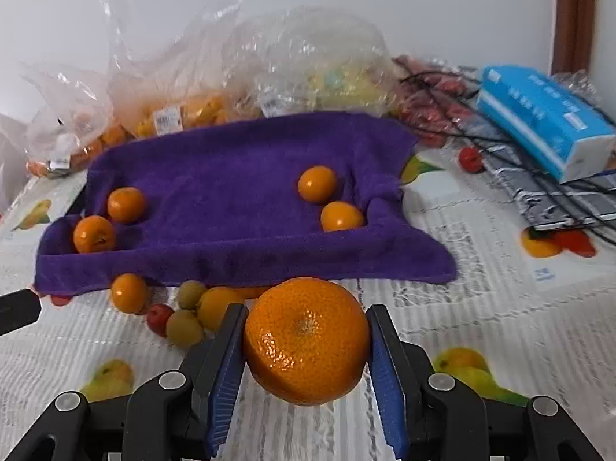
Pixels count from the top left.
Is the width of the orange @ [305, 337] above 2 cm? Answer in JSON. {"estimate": true}
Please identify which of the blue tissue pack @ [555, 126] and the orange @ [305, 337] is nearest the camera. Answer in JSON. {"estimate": "orange"}
